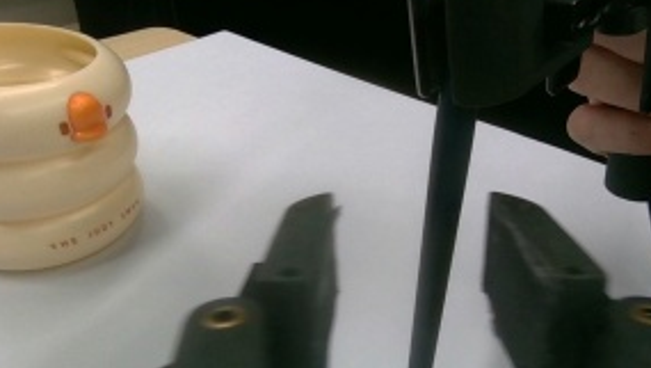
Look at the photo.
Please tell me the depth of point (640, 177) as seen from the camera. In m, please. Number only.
0.178
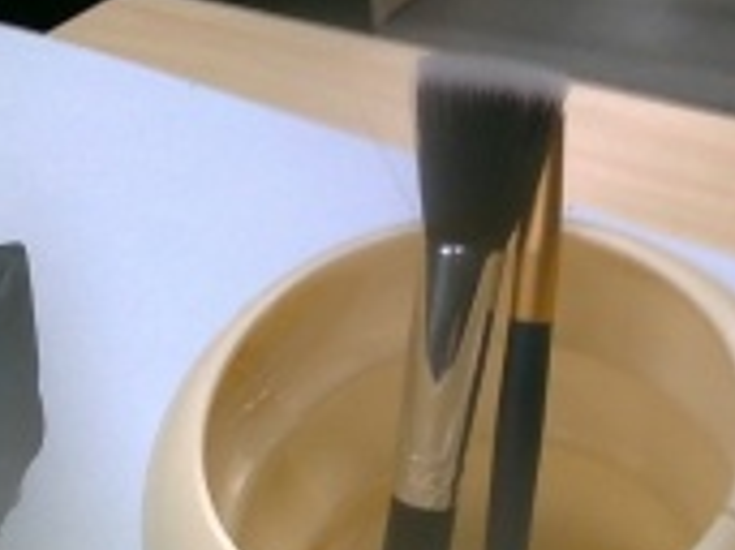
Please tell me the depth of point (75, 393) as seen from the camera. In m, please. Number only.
0.296
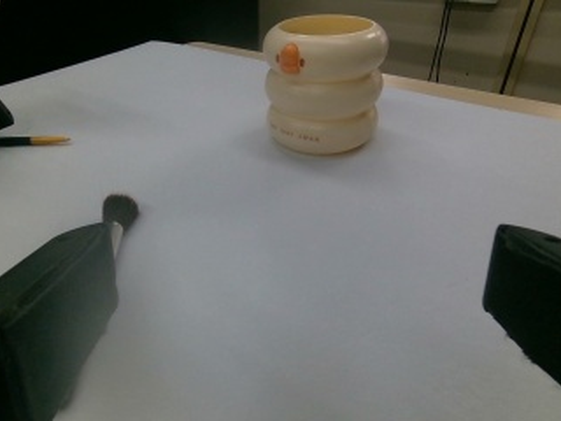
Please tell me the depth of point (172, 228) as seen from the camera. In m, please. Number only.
0.267
